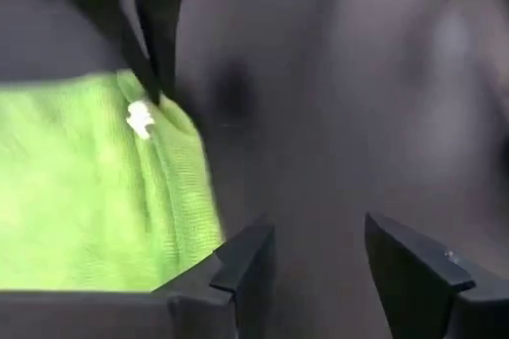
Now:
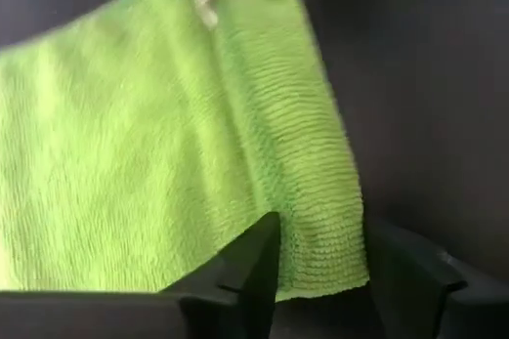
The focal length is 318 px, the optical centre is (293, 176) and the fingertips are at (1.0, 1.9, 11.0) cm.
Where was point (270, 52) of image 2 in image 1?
[184, 162]
